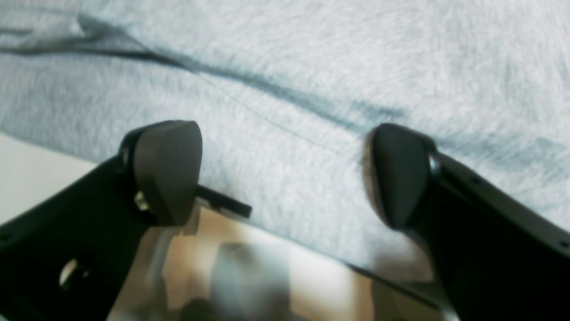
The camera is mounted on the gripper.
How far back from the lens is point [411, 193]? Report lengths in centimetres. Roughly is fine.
9
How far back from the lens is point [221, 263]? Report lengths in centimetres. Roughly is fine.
10
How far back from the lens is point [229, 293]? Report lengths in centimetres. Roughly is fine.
10
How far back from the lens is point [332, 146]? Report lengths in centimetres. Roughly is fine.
12
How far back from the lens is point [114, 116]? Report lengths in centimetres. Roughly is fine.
12
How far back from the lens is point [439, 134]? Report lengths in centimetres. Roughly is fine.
12
